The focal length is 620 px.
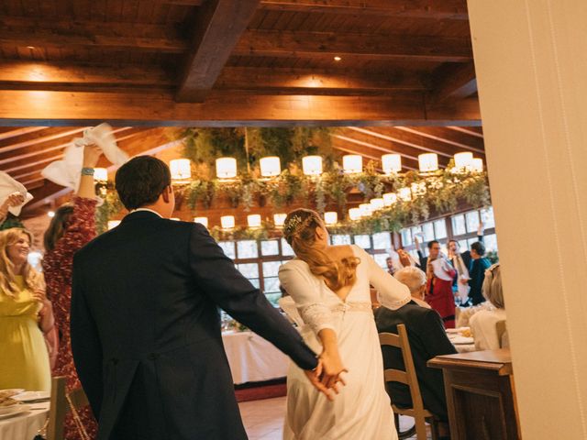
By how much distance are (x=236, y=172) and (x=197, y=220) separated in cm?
274

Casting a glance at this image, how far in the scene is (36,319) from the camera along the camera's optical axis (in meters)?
3.48

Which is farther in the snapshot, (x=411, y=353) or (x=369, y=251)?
(x=369, y=251)

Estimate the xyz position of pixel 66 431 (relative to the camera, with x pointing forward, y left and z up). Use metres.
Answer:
(2.56, 0.93, -0.87)

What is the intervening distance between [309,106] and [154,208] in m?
4.71

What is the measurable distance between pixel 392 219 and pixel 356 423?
33.3ft

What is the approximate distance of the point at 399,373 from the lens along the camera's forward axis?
367cm

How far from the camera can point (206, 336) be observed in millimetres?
1802

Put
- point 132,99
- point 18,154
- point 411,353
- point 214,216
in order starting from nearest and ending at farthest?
point 411,353 → point 132,99 → point 18,154 → point 214,216

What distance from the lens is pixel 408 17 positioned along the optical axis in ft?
17.5

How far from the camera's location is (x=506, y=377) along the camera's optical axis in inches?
98.3

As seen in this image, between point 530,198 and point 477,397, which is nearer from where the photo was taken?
point 530,198

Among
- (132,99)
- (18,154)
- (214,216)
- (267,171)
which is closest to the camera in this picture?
(132,99)

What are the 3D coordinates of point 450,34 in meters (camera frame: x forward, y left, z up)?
(5.80, -1.46, 1.73)

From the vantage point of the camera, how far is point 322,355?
2.12 meters

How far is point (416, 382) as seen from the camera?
359 centimetres

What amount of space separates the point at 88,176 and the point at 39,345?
1.23 m

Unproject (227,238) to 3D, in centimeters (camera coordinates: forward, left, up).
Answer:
(1176, 124, -35)

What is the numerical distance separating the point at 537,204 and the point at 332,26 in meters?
4.19

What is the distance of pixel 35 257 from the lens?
12.1 metres

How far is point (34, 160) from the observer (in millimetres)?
10211

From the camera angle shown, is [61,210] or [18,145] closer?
[61,210]

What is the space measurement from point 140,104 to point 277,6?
203 centimetres
